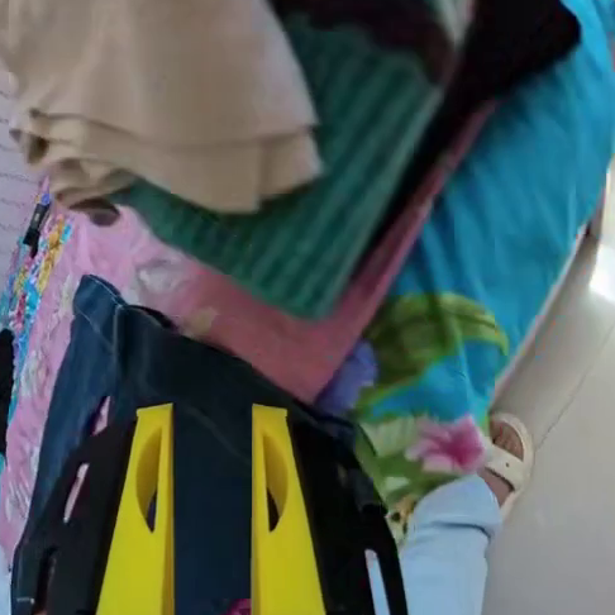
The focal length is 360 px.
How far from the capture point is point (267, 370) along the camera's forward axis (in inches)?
7.81

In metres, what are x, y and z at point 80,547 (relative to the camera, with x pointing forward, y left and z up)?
(0.050, 0.045, -0.047)

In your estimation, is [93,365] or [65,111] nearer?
[65,111]

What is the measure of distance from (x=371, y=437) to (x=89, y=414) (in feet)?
0.983

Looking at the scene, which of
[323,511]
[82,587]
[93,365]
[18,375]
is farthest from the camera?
[18,375]

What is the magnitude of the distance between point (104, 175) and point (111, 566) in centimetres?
12.6

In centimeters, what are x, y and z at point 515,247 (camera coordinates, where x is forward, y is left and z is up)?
(17.9, -11.0, 3.7)

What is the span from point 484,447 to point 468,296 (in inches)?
3.37

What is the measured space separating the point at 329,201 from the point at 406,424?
0.132 meters

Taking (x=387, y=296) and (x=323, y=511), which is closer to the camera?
(x=323, y=511)

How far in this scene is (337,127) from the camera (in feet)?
0.302

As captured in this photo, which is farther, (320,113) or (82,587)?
(320,113)

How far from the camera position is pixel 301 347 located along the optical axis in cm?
18.9

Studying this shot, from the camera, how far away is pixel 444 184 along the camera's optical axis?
0.179m

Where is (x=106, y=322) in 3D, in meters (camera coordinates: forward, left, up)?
(0.348, 0.215, -0.007)

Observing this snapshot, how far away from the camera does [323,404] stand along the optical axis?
0.597 ft

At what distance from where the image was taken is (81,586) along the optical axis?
4.2cm

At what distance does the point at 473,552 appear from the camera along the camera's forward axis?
11.74 inches

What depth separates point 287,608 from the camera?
5.0 centimetres

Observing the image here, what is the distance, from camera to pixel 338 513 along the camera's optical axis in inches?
2.95

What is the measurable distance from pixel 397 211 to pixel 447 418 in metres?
0.106

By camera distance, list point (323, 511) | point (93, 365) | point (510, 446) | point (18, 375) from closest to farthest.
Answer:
point (323, 511) < point (93, 365) < point (510, 446) < point (18, 375)
